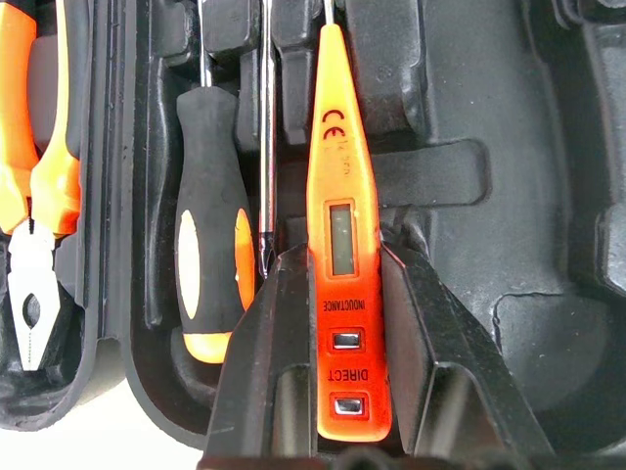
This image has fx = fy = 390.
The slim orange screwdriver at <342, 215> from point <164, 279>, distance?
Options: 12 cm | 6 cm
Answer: 6 cm
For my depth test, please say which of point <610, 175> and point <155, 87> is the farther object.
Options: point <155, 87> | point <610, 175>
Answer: point <155, 87>
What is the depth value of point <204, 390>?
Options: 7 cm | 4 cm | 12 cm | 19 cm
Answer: 12 cm
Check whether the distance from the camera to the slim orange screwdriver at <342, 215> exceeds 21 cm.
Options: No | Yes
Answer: No
